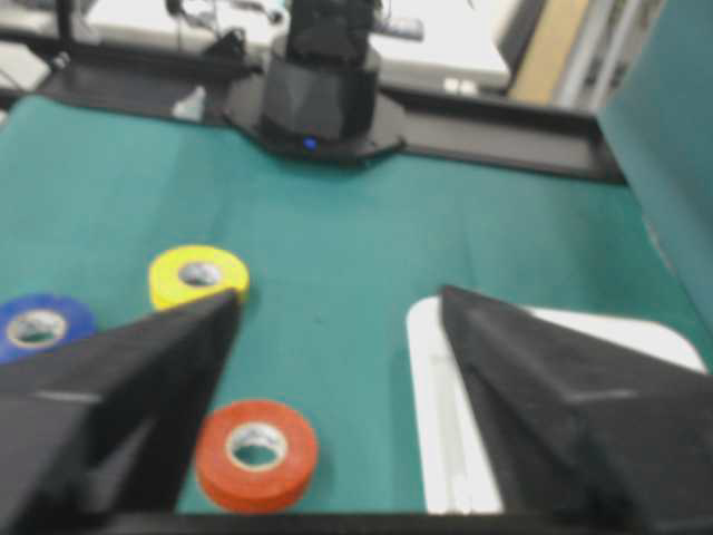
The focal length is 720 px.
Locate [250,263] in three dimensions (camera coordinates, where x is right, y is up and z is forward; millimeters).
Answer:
(-82, 12, 579)

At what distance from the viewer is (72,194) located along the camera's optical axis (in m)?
0.609

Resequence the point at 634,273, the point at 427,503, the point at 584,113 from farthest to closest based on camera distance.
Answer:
the point at 584,113, the point at 634,273, the point at 427,503

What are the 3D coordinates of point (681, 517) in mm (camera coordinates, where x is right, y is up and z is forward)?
(36, -26, 79)

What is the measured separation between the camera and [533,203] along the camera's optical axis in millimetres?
732

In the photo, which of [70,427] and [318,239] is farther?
[318,239]

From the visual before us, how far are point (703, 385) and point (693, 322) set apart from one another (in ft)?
1.922

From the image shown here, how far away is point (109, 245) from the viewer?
22.28 inches

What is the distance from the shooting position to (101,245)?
56.4cm

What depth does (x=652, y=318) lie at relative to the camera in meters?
0.614

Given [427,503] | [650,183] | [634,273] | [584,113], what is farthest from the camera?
[584,113]

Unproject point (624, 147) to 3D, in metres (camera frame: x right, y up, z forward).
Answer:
(0.297, 0.143, 0.792)

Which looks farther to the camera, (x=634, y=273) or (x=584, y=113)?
(x=584, y=113)

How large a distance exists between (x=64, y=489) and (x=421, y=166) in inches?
27.27

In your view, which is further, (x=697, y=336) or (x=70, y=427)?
(x=697, y=336)

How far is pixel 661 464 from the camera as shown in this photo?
0.257 feet

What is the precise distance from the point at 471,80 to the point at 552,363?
1108 millimetres

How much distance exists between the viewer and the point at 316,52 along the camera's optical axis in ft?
2.247

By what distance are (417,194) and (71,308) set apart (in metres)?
0.348

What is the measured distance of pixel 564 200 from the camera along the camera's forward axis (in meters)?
0.749

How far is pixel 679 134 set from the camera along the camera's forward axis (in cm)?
68.4

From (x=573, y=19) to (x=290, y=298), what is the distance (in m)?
2.116

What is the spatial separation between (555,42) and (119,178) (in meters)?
2.066
